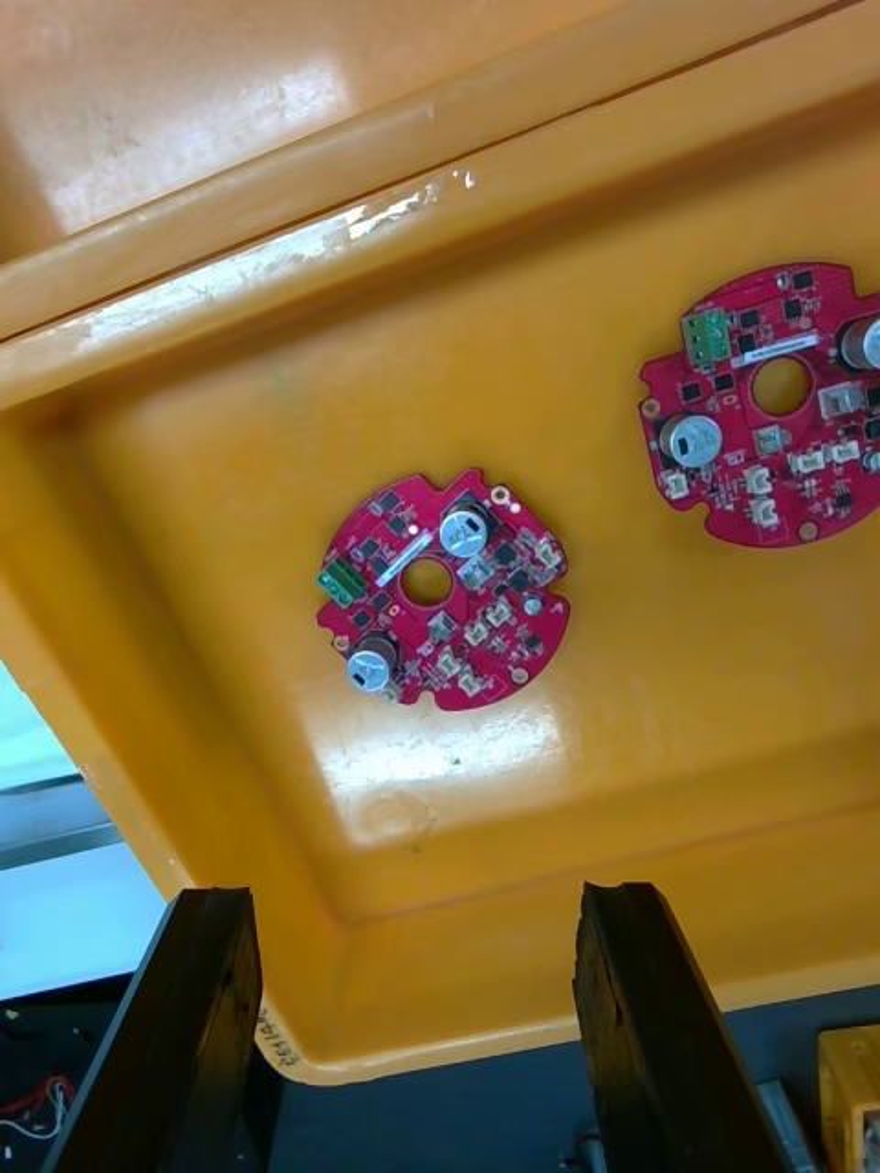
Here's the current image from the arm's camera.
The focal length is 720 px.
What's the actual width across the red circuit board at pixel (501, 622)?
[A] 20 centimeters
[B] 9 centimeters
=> [B]
